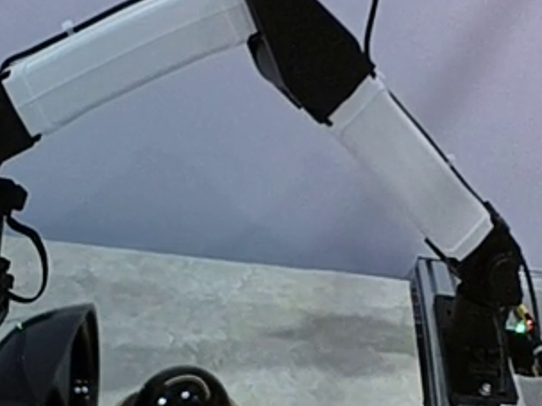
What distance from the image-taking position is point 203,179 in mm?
822

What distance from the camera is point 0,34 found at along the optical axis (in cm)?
79.2

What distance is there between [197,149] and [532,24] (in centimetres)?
46.5

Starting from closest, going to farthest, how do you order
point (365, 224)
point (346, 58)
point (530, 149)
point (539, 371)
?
point (346, 58), point (539, 371), point (530, 149), point (365, 224)

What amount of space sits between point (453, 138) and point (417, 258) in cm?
17.1

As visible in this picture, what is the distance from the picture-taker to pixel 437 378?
56.6 centimetres

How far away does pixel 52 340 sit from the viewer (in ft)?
0.28

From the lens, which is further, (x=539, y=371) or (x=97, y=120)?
(x=97, y=120)

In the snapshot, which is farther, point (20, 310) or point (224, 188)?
point (224, 188)

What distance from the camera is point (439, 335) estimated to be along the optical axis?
2.058ft

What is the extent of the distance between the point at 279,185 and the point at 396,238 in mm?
172

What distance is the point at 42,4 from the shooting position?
769 mm

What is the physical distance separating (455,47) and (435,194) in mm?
300

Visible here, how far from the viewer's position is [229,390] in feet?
1.75

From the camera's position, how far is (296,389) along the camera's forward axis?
0.54 m

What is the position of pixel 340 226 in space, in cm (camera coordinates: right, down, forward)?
(9.4, 3.0, 81.7)

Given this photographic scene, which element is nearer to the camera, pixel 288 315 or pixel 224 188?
pixel 288 315

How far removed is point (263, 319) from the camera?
65.5cm

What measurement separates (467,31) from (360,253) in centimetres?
32.4

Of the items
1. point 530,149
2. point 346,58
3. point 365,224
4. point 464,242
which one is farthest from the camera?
point 365,224

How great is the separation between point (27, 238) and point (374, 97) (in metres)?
0.57

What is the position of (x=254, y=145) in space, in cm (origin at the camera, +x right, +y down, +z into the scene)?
(-2.1, -7.4, 79.6)

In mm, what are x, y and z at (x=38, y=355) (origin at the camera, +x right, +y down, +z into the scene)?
(-33, 22, 81)
